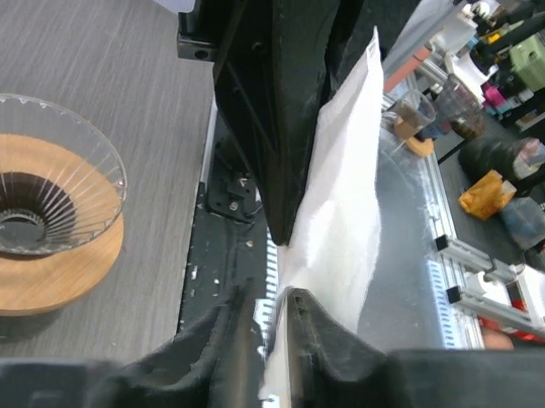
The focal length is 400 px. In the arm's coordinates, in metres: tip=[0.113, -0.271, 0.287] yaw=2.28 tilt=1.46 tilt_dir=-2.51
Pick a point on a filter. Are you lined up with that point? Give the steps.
Filter: at (342, 202)
Spot straight below the gripper: (101, 405)
Offset right in the image ≈ 0.009 m
Offset up in the image ≈ 0.025 m
Image right, in the arm's axes = (cos(yaw), sin(yaw)) = (cos(2.28), sin(2.28)) = (-0.651, 0.759)
Image up, in the arm's axes = (-sin(yaw), cos(yaw)) = (-0.759, -0.651)
Move = offset right × image right + offset up × image up = 0.009 × (-0.651, 0.759) + 0.025 × (-0.759, -0.651) = (-0.025, -0.009) m
Target = tip + move = (0.113, -0.271) + (-0.025, -0.009) = (0.088, -0.280) m
Distance to move = √((-0.025)² + (-0.009)²) = 0.027 m
Lined up (within 0.02 m)? 0.027 ≥ 0.02, so no
